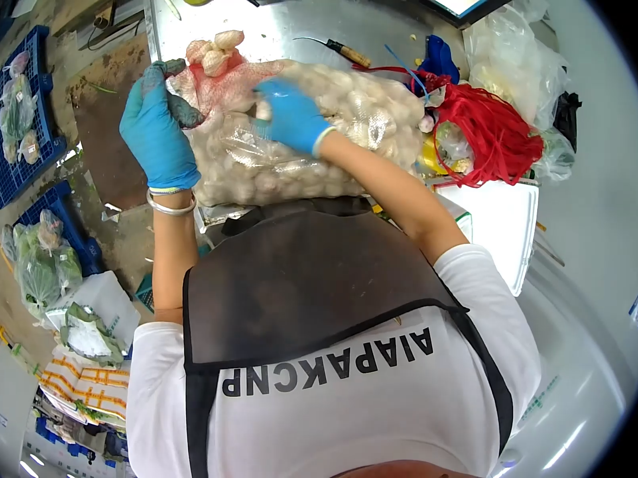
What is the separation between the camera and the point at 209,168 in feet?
1.264

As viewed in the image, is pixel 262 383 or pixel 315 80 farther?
pixel 315 80

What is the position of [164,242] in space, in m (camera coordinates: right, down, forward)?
(-0.178, 0.004, 0.245)

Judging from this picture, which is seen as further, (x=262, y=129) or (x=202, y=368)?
(x=262, y=129)

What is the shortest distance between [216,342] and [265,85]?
13.58 inches

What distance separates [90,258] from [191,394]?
5.754 feet

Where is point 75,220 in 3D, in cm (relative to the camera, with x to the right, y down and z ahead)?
(-167.0, -12.9, 106.2)

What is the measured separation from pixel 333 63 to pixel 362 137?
23.8 cm

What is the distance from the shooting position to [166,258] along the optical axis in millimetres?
258

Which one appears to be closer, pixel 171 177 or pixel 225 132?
pixel 171 177

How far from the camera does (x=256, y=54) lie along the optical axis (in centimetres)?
41.4

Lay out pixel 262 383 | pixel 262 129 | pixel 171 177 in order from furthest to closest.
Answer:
pixel 262 129
pixel 171 177
pixel 262 383

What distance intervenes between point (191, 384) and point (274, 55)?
1.919ft

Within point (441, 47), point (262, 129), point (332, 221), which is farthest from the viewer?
point (441, 47)

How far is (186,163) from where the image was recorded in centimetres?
21.2

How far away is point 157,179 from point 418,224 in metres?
0.340

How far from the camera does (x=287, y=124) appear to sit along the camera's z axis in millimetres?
329

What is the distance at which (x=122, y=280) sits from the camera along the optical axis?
136.1cm

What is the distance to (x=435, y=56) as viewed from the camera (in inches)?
18.20

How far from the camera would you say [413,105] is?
1.296 feet

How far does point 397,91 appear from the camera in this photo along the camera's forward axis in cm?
39.3

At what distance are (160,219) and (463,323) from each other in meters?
0.325

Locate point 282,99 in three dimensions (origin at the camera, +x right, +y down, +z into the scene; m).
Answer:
(-0.049, -0.205, 0.316)
